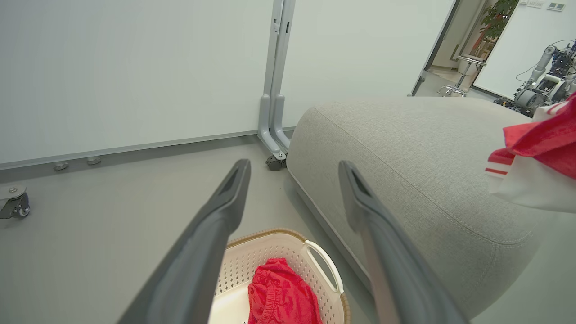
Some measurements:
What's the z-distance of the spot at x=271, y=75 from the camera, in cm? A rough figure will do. 83 centimeters
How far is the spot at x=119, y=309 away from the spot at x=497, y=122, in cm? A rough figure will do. 110 centimeters
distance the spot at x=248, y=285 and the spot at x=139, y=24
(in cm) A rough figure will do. 70 centimeters
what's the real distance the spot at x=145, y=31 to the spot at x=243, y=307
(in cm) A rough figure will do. 72 centimeters
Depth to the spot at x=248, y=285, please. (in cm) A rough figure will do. 49 centimeters
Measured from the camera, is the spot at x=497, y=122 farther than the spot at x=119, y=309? Yes
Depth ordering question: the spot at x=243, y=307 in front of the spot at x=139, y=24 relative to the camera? Yes
